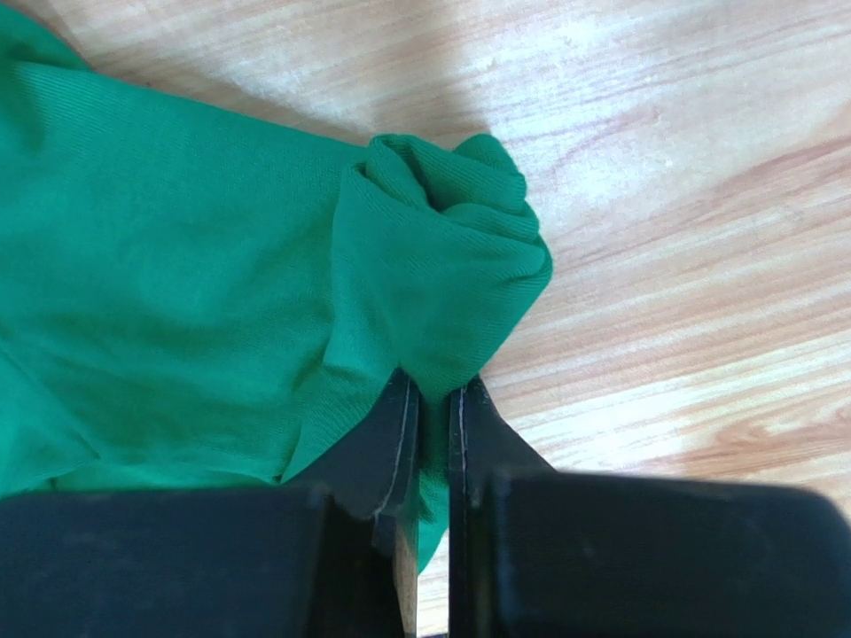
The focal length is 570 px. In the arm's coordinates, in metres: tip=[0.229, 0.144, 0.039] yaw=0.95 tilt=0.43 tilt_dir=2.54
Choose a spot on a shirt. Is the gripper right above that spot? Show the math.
Shirt: at (139, 266)
Spot straight below the gripper: (431, 342)
Offset right in the picture ~ -0.080 m
Offset up in the picture ~ 0.025 m
Picture right, in the arm's axes = (cos(yaw), sin(yaw)) = (cos(0.95), sin(0.95)) = (0.582, 0.813)
Picture up, in the arm's axes = (-sin(yaw), cos(yaw)) = (-0.813, 0.582)
Move = offset right * picture right + offset up * picture up = -0.080 * (0.582, 0.813) + 0.025 * (-0.813, 0.582) = (-0.067, -0.050) m
New position = tip + move = (0.229, 0.144) + (-0.067, -0.050) = (0.162, 0.094) m
Length of the move = sqrt((-0.067)**2 + (-0.050)**2) = 0.084 m
Lined up (within 0.02 m)? 0.084 >= 0.02, so no
